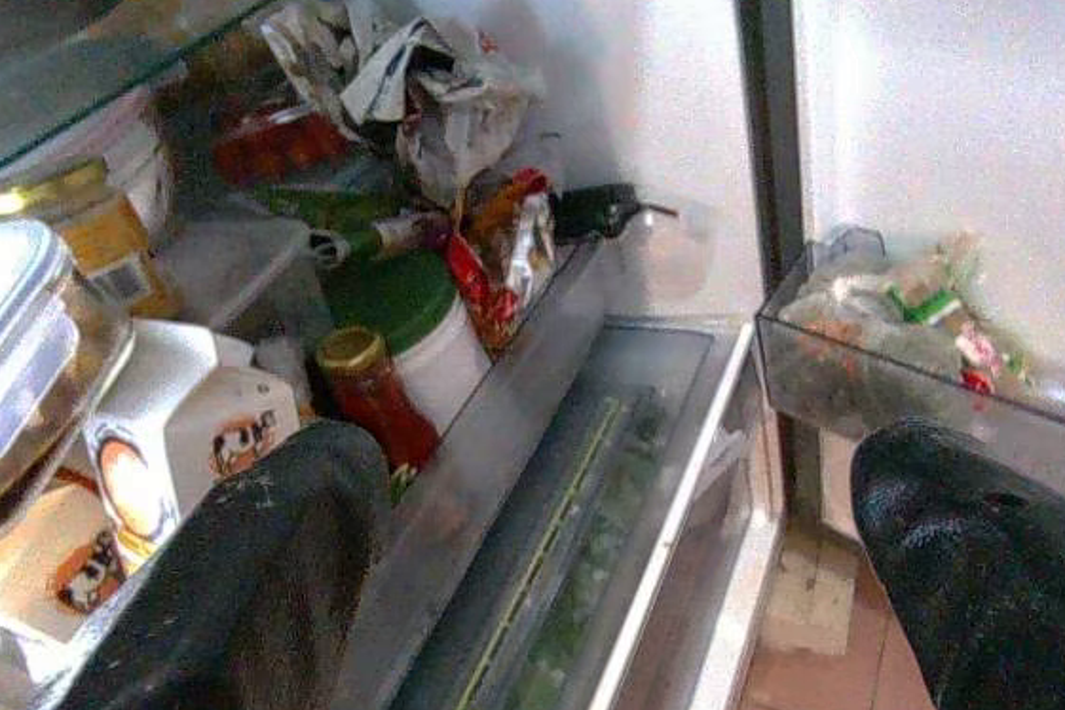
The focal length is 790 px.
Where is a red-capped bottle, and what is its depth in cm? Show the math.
Location: (371, 399)
Edge pixels: (334, 330), (416, 469)
Size in the image = sqrt((416 - 334)^2 + (469 - 330)^2) = 161 px
Physical size ≈ 10.4 cm
Distance from the camera = focal length * physical size / size in the image = 790 * 10.4 / 161 = 51.0 cm
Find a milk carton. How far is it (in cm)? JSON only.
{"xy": [166, 437], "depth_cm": 34.4}
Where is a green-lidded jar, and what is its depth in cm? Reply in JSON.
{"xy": [412, 333], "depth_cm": 51.1}
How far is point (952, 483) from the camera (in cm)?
8.4
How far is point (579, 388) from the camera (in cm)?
70.3
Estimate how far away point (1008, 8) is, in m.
0.43
